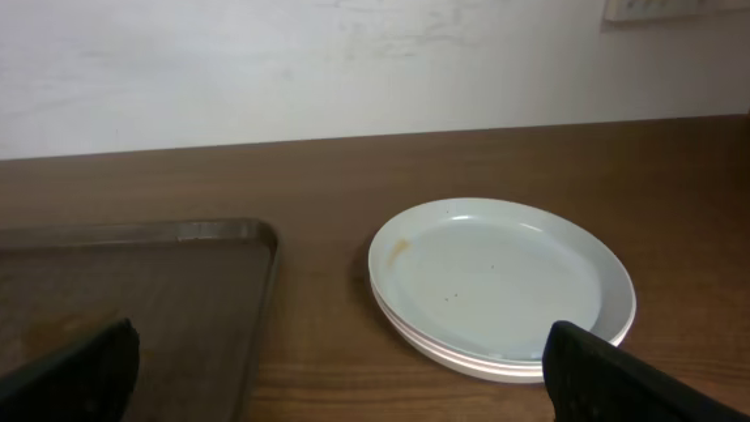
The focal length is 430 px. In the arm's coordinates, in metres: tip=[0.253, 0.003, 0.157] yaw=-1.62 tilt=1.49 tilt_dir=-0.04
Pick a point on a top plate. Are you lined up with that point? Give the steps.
Top plate: at (489, 269)
Where the gripper would land if it went straight down: below the image
Gap right in the image ~ 0.109 m
Gap up in the image ~ 0.201 m
Image right, in the arm's axes = (cos(yaw), sin(yaw)) = (cos(-1.62), sin(-1.62)) = (-0.049, -0.999)
Image up, in the arm's axes = (-sin(yaw), cos(yaw)) = (0.999, -0.049)
Move = gap right * image right + gap up * image up = 0.109 * (-0.049, -0.999) + 0.201 * (0.999, -0.049) = (0.195, -0.119) m
Goal = tip + move = (0.253, 0.003) + (0.195, -0.119) = (0.448, -0.116) m
Length of the move = sqrt(0.195**2 + (-0.119)**2) = 0.228 m
Lined up (within 0.02 m)? 0.228 >= 0.02, so no
